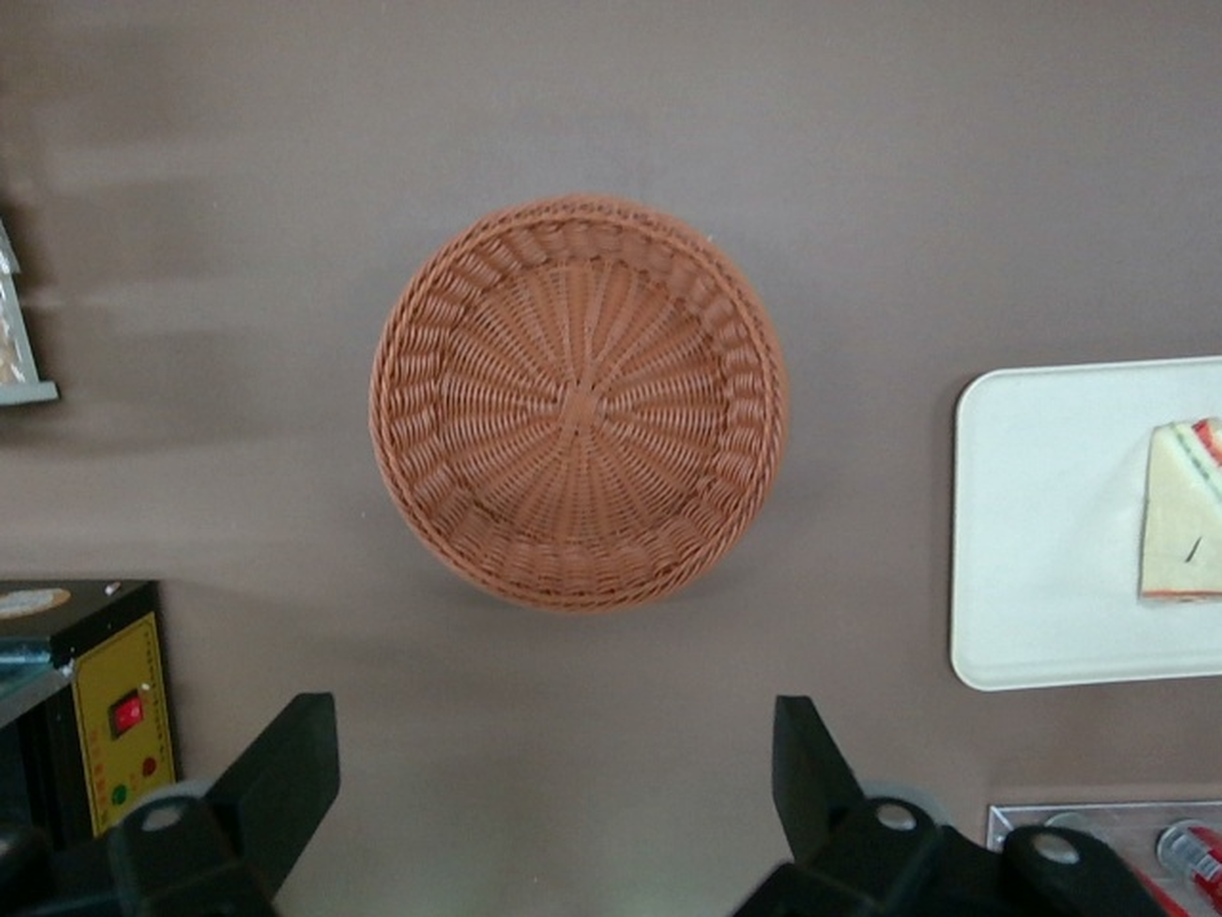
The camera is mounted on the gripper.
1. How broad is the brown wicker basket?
About 28.8 cm.
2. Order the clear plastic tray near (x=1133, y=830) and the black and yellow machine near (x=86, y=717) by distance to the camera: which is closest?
The black and yellow machine.
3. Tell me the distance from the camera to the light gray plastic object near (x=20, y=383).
About 54.3 cm.
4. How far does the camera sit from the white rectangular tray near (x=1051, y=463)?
About 58.5 cm.
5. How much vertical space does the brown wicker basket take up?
About 5.9 cm.
